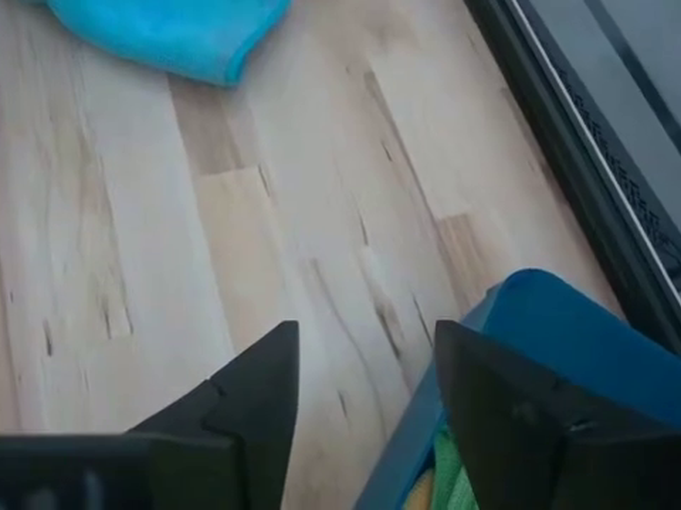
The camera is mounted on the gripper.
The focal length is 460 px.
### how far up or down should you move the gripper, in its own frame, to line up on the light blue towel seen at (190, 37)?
3.2 inches up

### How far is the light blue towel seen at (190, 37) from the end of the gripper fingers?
8.9 inches

